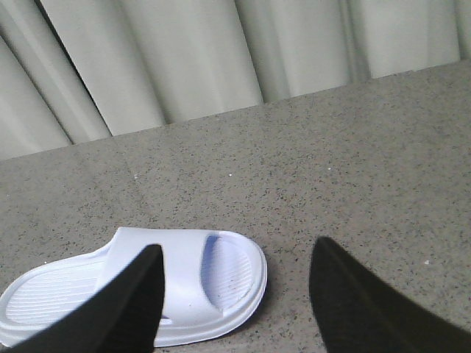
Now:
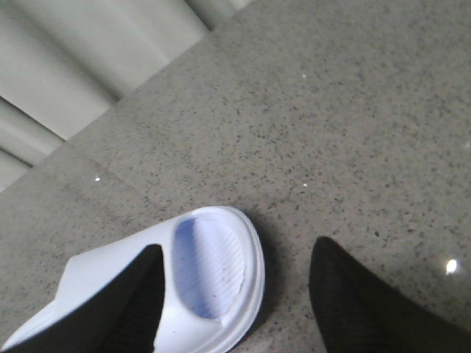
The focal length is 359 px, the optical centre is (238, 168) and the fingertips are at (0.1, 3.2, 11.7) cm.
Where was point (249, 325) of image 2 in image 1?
[242, 322]
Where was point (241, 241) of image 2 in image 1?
[252, 265]
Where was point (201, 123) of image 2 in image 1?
[237, 170]
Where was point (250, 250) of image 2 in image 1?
[259, 273]
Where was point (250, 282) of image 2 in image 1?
[253, 293]
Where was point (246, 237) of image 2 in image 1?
[257, 263]
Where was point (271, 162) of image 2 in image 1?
[286, 221]
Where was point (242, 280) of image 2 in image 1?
[247, 290]
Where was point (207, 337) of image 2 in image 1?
[210, 319]
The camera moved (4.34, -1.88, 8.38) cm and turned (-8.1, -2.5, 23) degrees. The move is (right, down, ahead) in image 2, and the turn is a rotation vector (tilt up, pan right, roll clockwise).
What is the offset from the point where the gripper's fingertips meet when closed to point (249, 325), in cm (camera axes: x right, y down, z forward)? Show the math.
In image 1: (242, 322)
Lens distortion: small
With the camera's turn undone = (242, 322) rotated by (8.1, 2.5, -23) degrees = (304, 251)
Shift in y = 251 − 325 = -74 px
Pixels from centre = 251 − 168 = 83 px
Depth = (focal length × move down − pixels from centre × move ahead) ÷ shift = (359 × (-1.88) − 83 × 8.38) ÷ (-74) = (-674.92 − 695.54) ÷ (-74) = -1370.46 ÷ (-74) = 18.5 cm
Right of the camera = (x − centre x) × depth ÷ focal length = (249 − 238) × 18.5 ÷ 359 = 0.6 cm
Down from the camera = (y − centre y) × depth ÷ focal length = (325 − 168) × 18.5 ÷ 359 = 8.1 cm
From the fingertips = (right, down, depth) − fingertips = (0.6, 8.1, 18.5) − (0.1, 3.2, 11.7) = (0.5, 4.9, 6.8) cm
Between the fingers? no
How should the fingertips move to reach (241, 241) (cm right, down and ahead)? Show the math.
In image 1: (252, 265)
Lens distortion: small
With the camera's turn undone = (252, 265) rotated by (8.1, 2.5, -23) degrees = (293, 198)
Shift in x = 293 − 241 = 52 px
Pixels from centre = 293 − 238 = 55 px
Depth = (focal length × move right − pixels from centre × move ahead) ÷ shift = (359 × 4.34 − 55 × 8.38) ÷ 52 = (1558.06 − 460.9) ÷ 52 = 1097.16 ÷ 52 = 21.1 cm
Right of the camera = (x − centre x) × depth ÷ focal length = (241 − 238) × 21.1 ÷ 359 = 0.2 cm
Down from the camera = (y − centre y) × depth ÷ focal length = (241 − 168) × 21.1 ÷ 359 = 4.3 cm
From the fingertips = (right, down, depth) − fingertips = (0.2, 4.3, 21.1) − (0.1, 3.2, 11.7) = (0.1, 1.1, 9.4) cm
Between the fingers? no
